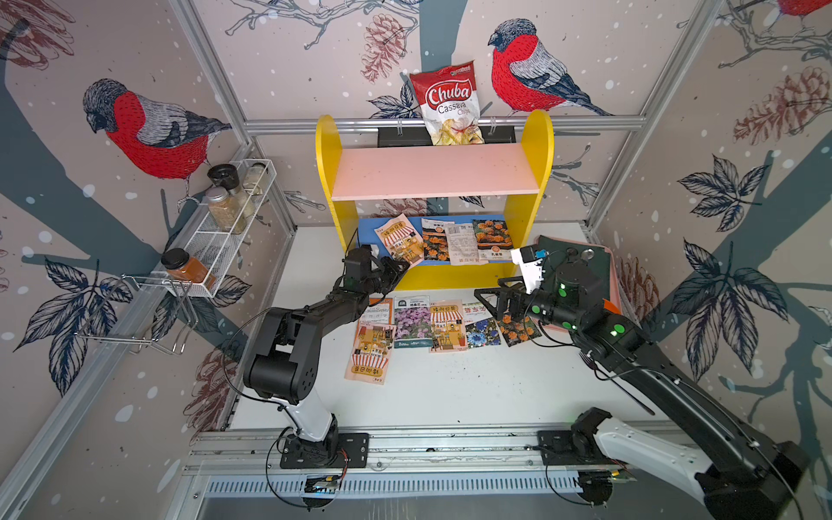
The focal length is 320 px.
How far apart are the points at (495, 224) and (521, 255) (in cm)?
42.7
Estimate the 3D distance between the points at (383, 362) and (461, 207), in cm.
65.2
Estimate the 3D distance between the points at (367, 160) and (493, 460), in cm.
79.7
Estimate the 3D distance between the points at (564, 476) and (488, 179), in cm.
70.7
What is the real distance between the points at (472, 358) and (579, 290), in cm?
46.8
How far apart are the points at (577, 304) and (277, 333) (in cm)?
49.3
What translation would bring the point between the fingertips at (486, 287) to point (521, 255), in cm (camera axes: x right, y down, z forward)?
5.3, -7.3, -7.8
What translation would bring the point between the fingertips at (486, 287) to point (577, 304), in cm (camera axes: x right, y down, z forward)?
12.1, 1.0, -16.4
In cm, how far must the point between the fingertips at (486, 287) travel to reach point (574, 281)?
21.1
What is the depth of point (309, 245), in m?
1.204
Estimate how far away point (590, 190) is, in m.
1.200
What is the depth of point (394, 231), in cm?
97.5
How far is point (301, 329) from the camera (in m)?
0.499
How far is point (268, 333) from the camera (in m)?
0.499
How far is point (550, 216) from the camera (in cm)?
124.4
